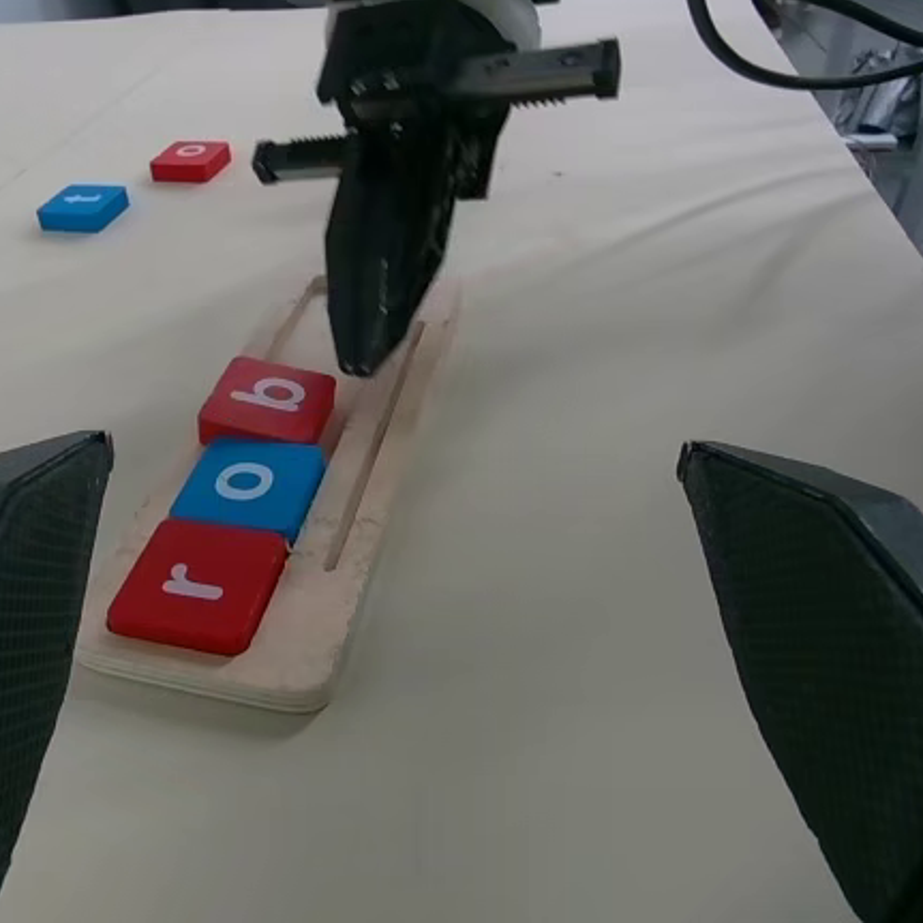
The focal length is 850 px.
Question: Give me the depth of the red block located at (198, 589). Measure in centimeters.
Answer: Approx. 17.4cm.

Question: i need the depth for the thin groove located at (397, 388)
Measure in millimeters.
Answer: Approx. 229mm.

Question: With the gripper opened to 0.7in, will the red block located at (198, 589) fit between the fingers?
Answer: No.

